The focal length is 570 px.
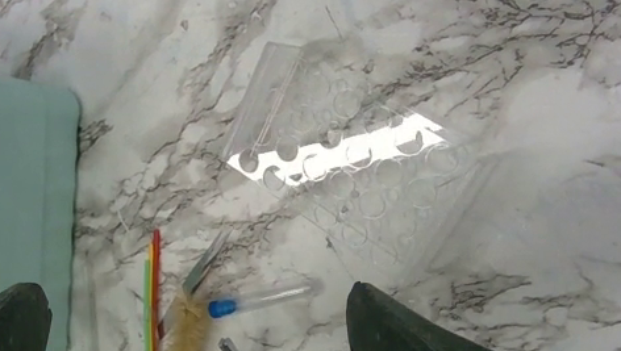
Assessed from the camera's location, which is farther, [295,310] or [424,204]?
[295,310]

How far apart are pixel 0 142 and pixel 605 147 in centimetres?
35.9

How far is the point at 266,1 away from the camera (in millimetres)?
359

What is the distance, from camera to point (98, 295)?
1.514 ft

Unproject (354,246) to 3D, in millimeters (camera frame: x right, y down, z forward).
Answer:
(25, 43, 348)

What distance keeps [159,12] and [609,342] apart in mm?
333

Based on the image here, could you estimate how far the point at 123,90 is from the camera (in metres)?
0.42

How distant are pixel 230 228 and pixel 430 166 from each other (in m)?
0.14

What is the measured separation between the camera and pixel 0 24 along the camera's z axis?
0.49 meters

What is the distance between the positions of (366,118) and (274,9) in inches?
3.53

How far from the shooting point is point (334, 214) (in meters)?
0.35

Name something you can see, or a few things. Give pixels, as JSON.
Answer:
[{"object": "clear well plate", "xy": [338, 167]}]

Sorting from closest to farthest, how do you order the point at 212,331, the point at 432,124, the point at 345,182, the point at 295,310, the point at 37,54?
1. the point at 432,124
2. the point at 345,182
3. the point at 295,310
4. the point at 212,331
5. the point at 37,54

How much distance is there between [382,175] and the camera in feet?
1.10

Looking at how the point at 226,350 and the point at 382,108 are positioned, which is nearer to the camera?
the point at 382,108

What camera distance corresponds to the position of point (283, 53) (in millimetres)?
348

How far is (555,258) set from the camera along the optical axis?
0.30 meters

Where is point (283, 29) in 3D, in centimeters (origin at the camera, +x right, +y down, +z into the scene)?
(-1.8, -8.8, 35.6)
